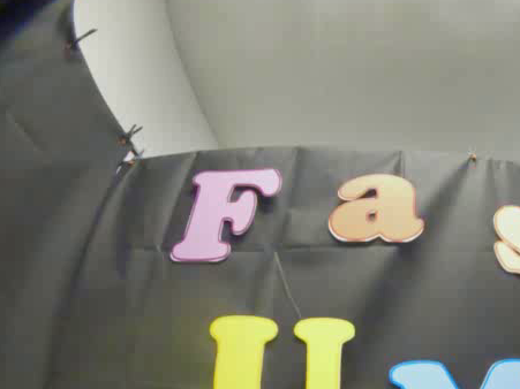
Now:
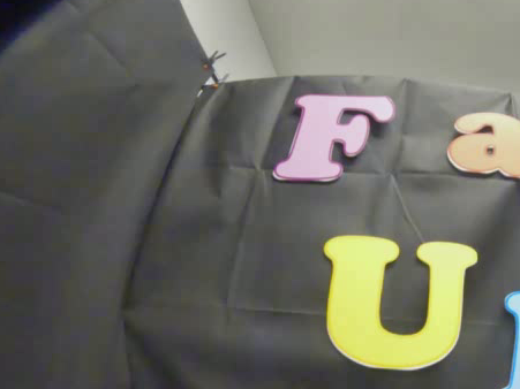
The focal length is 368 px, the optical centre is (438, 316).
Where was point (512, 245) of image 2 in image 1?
[397, 314]
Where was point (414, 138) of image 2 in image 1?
[300, 210]
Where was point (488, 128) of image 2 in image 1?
[372, 192]
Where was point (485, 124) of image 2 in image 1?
[370, 188]
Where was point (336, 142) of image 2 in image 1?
[225, 220]
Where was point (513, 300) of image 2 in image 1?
[399, 373]
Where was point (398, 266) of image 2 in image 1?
[277, 344]
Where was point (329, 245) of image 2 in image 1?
[214, 326]
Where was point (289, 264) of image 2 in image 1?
[182, 343]
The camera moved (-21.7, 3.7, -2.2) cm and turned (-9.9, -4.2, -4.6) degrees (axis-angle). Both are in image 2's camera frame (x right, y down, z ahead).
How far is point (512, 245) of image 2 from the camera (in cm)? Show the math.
Match in image 1: (397, 314)
Lens distortion: too large to triangulate
Depth ≈ 90.6 cm
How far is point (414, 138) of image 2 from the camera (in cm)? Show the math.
Match in image 1: (300, 210)
Lens distortion: too large to triangulate
Depth ≈ 90.5 cm
